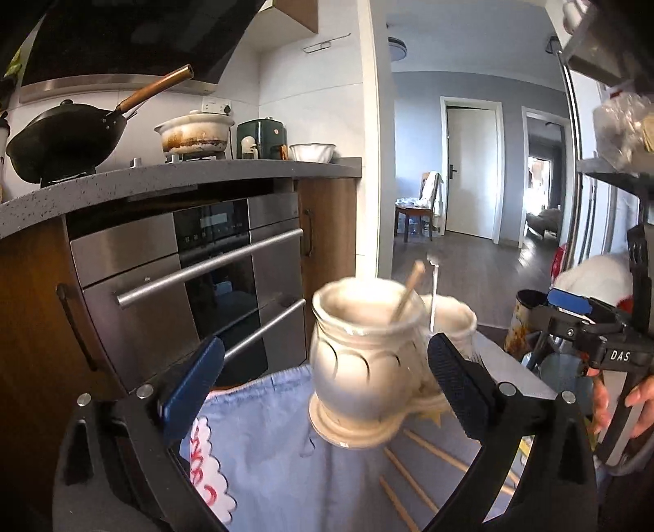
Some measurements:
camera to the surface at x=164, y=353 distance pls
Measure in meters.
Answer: 0.395 meters.
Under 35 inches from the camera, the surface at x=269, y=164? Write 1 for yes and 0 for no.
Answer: 1
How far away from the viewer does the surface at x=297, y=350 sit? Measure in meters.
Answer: 0.841 meters.
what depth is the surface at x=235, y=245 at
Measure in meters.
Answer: 0.530 meters.
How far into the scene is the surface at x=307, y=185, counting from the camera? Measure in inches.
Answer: 28.7 inches.
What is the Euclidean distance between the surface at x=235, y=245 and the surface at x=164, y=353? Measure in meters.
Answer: 0.276 meters.
